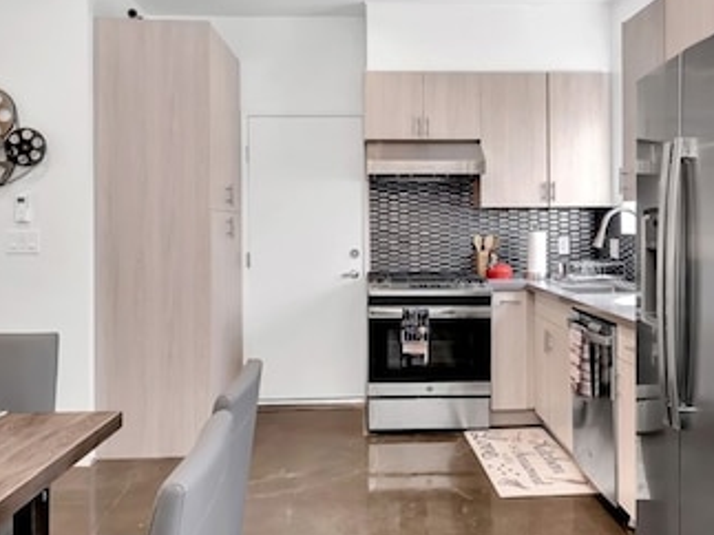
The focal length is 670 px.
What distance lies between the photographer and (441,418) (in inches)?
166

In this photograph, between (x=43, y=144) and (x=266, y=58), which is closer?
(x=43, y=144)

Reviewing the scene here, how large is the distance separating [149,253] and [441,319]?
1.76m

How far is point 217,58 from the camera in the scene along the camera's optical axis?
392 cm

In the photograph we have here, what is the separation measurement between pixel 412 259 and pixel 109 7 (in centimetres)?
252

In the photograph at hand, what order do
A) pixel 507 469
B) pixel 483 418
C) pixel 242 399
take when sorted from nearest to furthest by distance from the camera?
pixel 242 399
pixel 507 469
pixel 483 418

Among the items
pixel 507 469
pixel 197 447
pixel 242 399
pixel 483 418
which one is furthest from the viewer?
pixel 483 418

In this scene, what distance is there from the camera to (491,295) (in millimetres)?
4151

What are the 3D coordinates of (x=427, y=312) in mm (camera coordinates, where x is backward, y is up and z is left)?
(-4105, -271, -447)

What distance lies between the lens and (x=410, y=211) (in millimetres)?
4745

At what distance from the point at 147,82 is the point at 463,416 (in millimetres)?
2722

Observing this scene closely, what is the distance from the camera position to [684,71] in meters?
1.83

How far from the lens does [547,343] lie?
3863mm

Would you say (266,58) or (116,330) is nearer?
(116,330)

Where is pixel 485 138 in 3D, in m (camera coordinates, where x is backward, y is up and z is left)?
(-4.32, 0.86, -0.86)

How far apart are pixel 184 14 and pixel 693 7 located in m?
3.74

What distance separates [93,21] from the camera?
12.3 feet

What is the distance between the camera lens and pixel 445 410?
420cm

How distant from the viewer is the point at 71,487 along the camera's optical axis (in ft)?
11.7

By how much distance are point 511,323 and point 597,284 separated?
1.95 ft

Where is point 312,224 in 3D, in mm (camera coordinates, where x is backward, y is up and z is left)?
(-4887, 323, 307)

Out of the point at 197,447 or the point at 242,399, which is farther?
the point at 242,399

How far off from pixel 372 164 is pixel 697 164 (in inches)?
110
